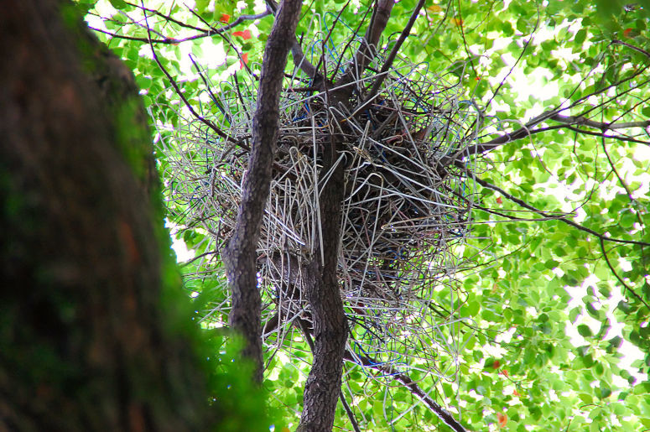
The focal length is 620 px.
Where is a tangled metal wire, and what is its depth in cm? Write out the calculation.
Position in the image: (374, 210)
Opposite edges: (208, 82), (460, 319)
Apparent span = √((460 - 208)² + (319 - 82)²) = 346 px
Actual span ≈ 72.0 cm
Distance = focal length · actual span / apparent span = 620 · 72.0 / 346 = 129.0 cm
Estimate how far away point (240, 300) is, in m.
0.80
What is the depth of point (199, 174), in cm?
136.2
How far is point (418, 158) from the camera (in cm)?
120.2
